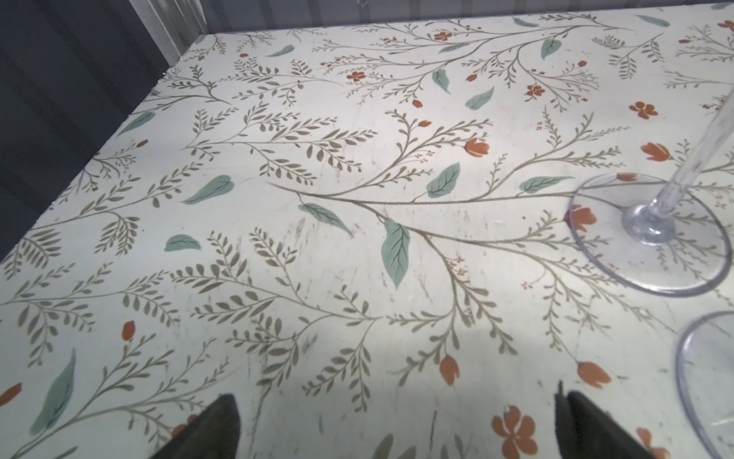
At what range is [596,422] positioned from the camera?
0.241 feet

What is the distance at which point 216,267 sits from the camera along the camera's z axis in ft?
0.610

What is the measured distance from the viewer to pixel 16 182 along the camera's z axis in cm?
26.7

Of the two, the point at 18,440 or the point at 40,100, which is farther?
the point at 40,100

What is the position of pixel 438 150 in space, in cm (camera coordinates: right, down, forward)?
(4.8, -4.9, 21.0)

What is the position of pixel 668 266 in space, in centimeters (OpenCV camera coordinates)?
(14.1, 1.6, 13.8)

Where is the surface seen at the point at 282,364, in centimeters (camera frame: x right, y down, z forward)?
(-3.6, 5.6, 14.8)

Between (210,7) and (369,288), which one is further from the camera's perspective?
(210,7)

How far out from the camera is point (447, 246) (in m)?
0.168

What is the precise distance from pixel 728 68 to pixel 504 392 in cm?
28.3

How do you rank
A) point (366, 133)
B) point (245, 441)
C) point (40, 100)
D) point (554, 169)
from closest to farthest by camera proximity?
point (245, 441) < point (554, 169) < point (366, 133) < point (40, 100)

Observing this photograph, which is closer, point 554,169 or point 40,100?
point 554,169

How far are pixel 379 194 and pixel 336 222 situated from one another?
0.030 metres

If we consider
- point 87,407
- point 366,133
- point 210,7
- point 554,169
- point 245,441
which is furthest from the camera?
point 210,7

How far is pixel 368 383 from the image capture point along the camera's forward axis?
13.7cm

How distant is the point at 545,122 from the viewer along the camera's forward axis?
208mm

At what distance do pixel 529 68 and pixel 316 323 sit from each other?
240 millimetres

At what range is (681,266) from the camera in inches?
5.40

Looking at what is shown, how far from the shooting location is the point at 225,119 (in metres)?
0.268

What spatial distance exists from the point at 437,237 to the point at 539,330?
0.064 m

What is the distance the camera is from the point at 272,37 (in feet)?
1.115

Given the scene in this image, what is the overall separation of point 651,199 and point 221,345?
229 millimetres

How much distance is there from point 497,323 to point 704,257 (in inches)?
4.09
